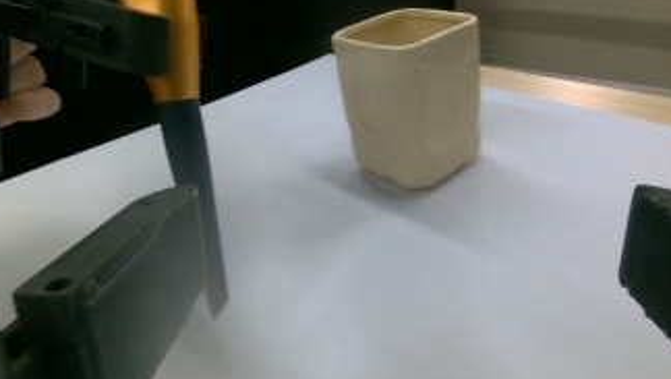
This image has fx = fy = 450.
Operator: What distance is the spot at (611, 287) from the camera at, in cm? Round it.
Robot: Approx. 22 cm.
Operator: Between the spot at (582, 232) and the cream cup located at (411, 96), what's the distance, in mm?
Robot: Approx. 131 mm.
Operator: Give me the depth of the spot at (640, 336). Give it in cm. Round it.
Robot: Approx. 20 cm.
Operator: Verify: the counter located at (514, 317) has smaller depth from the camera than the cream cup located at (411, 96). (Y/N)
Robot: Y.
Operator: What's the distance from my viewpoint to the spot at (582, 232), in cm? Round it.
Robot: Approx. 26 cm.
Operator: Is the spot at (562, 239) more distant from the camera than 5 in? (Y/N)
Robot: Y.
